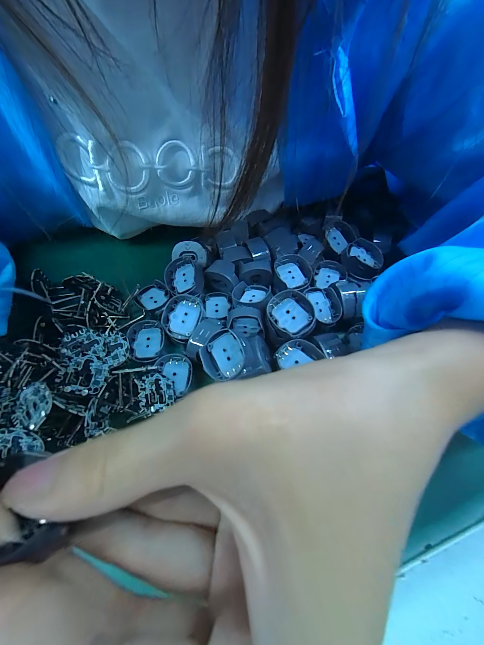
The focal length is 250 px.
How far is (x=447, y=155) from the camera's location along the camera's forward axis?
14.3 cm

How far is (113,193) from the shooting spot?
17.0 cm

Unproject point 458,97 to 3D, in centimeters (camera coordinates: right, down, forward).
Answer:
(10.7, -11.1, 12.5)

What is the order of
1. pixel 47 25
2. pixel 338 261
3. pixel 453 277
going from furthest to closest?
pixel 338 261, pixel 47 25, pixel 453 277

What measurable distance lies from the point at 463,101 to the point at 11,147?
24.5 cm

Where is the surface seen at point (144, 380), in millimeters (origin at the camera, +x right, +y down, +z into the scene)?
(-53, 32, 139)

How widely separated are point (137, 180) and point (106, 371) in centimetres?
12.7

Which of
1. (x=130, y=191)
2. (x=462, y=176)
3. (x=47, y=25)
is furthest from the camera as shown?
(x=130, y=191)

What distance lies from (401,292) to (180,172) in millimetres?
162

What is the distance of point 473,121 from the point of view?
128 mm

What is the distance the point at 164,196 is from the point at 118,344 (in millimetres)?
113

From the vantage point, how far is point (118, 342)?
152mm

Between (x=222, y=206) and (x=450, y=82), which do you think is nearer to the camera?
(x=450, y=82)

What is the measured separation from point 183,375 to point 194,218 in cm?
12.4

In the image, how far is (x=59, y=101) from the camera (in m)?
0.131

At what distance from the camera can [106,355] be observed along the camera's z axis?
0.478 ft

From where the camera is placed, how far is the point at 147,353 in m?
0.167

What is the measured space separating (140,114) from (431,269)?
174mm

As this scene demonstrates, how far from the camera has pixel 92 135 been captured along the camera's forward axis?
0.475ft

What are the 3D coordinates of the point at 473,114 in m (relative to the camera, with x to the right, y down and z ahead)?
(0.115, -0.103, 0.127)

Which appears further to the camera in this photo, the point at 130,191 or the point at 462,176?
the point at 130,191

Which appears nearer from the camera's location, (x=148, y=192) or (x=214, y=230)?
(x=148, y=192)

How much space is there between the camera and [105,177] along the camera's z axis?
0.529 feet
